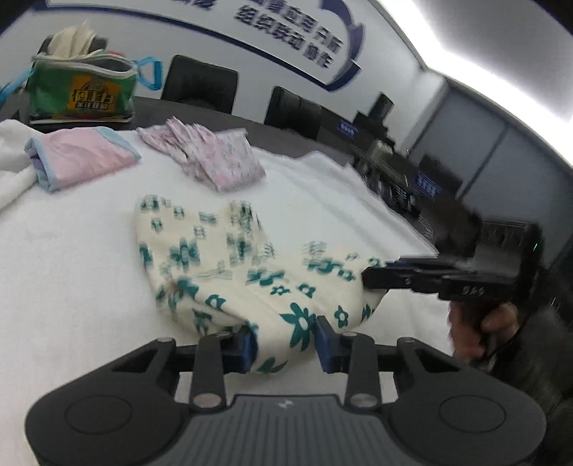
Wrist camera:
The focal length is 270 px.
(1) ok so pixel (442, 68) and the spot at pixel (72, 286), which one is further away from the camera in this shot
Solution: pixel (442, 68)
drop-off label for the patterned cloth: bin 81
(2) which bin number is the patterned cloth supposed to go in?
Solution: The patterned cloth goes in bin 81.
(3) Tell me if pixel (514, 282) is beyond 10 centimeters from the camera. Reply YES or NO.
Solution: YES
(4) The spot at pixel (214, 161): less than 100 centimeters from camera? Reply YES or NO.
Solution: YES
(5) Find the distance between pixel (458, 214) and the camera. Measure in centimetres. Just the number.
Solution: 202
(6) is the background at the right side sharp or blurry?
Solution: blurry and dark
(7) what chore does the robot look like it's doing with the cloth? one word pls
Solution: folding
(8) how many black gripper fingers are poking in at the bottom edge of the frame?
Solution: two
